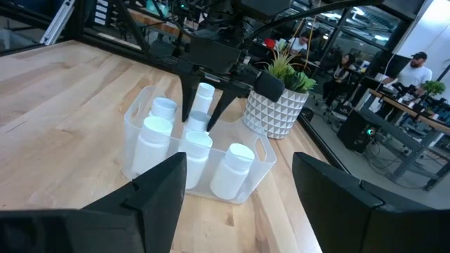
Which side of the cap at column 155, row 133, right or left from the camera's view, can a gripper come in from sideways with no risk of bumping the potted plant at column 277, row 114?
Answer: Left
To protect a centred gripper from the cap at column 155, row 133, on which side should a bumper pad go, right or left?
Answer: Left
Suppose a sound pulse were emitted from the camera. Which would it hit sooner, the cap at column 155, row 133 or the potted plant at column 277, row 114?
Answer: The cap
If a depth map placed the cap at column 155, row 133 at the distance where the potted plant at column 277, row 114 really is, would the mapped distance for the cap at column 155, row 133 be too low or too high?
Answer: Too high
